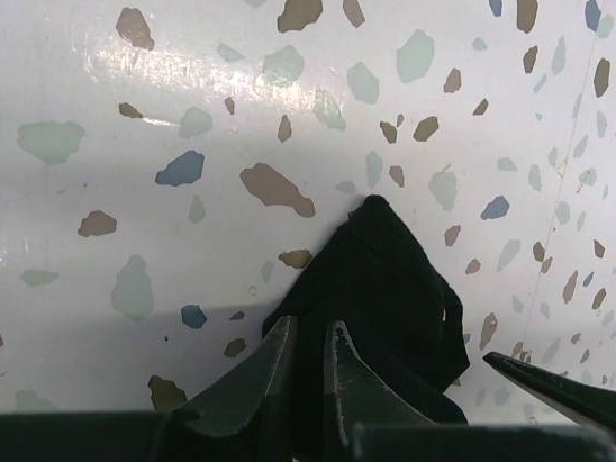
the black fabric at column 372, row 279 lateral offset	Right 2 centimetres.
